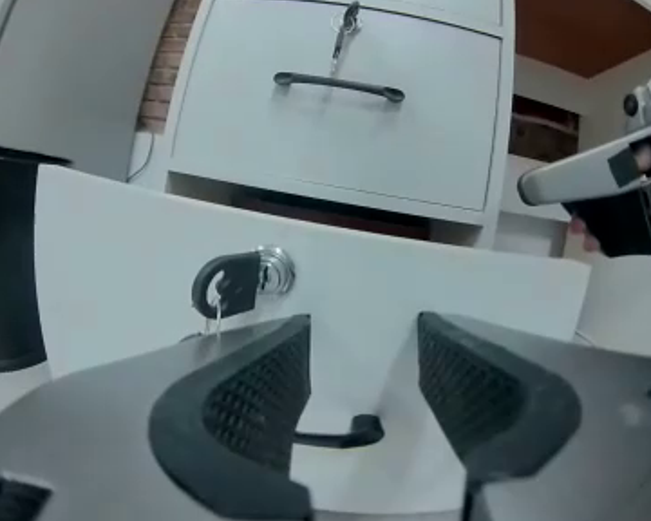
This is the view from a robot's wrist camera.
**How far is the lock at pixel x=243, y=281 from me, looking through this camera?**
Roughly 10.0 centimeters

